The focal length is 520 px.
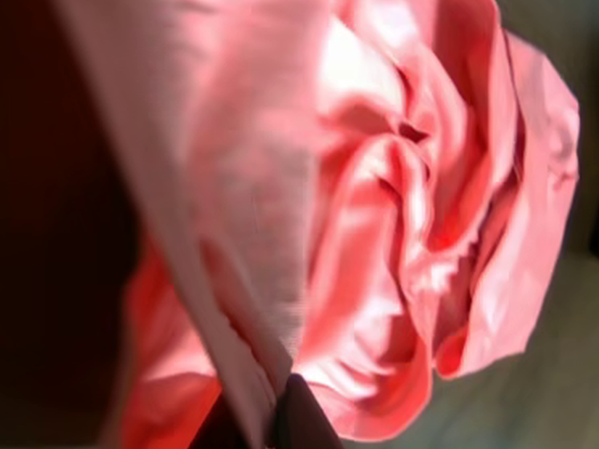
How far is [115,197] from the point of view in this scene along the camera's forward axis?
0.159m

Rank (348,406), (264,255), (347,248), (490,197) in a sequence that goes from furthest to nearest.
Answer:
(490,197), (348,406), (347,248), (264,255)

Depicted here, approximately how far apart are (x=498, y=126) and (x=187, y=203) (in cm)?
18.4

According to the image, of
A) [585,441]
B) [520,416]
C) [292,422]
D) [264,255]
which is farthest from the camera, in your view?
[585,441]

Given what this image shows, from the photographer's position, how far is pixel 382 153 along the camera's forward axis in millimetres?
243

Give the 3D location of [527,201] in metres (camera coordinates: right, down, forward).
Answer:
(0.136, -0.014, 0.326)

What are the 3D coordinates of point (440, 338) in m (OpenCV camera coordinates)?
(0.082, 0.067, 0.318)

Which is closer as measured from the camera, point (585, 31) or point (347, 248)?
point (347, 248)

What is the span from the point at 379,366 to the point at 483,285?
86 mm

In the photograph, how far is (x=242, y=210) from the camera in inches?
7.55

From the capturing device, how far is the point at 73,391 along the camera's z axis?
6.40 inches

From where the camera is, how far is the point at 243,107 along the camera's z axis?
0.183 m

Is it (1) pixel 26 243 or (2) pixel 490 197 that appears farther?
(2) pixel 490 197

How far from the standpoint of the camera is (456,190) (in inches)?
11.31

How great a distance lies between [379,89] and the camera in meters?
0.235

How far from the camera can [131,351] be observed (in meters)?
0.175

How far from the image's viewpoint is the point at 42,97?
0.135 metres

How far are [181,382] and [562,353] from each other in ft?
2.114

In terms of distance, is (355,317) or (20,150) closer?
(20,150)

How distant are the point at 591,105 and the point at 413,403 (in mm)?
391

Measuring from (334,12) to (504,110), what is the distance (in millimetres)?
124

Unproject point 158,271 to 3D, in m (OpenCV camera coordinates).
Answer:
(-0.048, 0.016, 0.174)

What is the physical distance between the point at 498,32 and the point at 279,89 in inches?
5.38
